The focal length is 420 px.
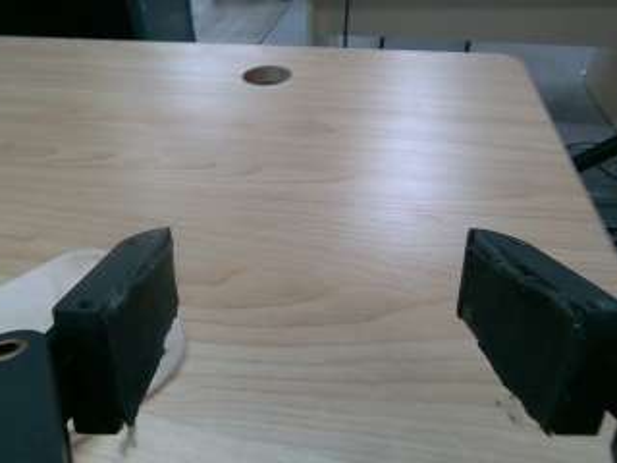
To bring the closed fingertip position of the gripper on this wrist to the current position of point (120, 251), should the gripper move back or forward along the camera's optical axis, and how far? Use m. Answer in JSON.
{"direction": "back", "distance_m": 0.028}

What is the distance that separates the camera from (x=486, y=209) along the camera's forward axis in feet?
0.870

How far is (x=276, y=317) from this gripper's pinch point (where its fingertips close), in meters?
0.101

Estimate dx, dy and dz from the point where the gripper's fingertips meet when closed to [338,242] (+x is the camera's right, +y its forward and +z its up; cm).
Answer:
(1.5, 13.1, 0.0)

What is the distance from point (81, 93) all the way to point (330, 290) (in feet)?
1.107

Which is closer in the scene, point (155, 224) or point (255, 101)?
point (155, 224)

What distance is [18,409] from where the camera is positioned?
1.93 inches

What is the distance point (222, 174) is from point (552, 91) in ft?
6.309

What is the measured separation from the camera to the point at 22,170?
0.300 meters

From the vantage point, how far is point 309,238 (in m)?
0.247

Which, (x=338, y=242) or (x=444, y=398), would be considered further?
(x=338, y=242)

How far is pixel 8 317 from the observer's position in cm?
20.3

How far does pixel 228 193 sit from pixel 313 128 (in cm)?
10.3

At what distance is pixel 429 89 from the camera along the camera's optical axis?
1.284 feet

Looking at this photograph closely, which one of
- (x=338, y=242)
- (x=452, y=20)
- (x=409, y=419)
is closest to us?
(x=409, y=419)

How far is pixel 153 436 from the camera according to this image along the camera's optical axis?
0.163m

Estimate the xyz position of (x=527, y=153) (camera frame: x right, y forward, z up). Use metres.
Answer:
(0.158, 0.312, 0.057)

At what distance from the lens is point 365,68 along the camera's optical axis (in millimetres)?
428

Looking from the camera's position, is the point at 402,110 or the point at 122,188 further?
the point at 402,110

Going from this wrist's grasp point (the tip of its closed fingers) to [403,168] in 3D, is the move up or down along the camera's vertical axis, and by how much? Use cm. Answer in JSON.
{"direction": "up", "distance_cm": 5.0}

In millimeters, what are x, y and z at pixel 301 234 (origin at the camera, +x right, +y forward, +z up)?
(-4, 248, -2)

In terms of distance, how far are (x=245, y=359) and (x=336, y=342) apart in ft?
0.139

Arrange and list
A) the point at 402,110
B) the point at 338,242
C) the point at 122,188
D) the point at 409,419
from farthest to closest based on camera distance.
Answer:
1. the point at 402,110
2. the point at 122,188
3. the point at 338,242
4. the point at 409,419

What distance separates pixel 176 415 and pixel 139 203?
0.149 meters

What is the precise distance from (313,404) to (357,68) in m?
0.351

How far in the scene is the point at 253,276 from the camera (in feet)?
0.735

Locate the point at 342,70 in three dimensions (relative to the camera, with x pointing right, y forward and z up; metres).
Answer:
(0.034, 0.426, 0.163)
